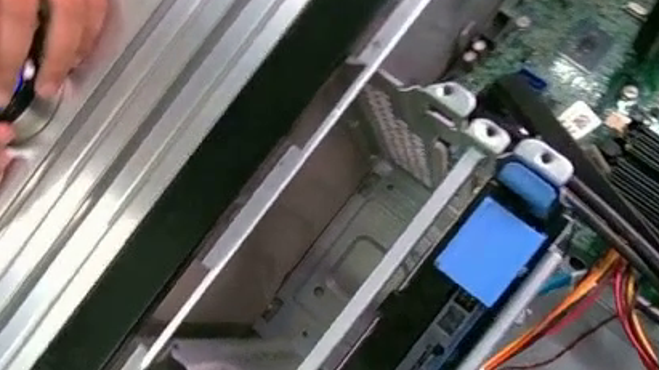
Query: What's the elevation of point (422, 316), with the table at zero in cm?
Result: 15.5 centimetres
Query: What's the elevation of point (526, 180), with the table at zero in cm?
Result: 16.3 centimetres
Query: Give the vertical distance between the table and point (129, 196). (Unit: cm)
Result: 0.0 centimetres
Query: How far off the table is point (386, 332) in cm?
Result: 15.5 centimetres
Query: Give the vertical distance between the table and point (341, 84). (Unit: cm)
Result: 16.9 centimetres
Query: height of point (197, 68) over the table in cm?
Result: 0.0 centimetres
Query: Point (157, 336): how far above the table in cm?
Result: 16.7 centimetres
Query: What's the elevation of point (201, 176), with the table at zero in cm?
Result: 17.5 centimetres
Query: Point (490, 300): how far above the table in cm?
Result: 15.8 centimetres
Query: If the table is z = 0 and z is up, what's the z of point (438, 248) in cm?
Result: 15.5 centimetres
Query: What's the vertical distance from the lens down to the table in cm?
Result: 34.8 centimetres
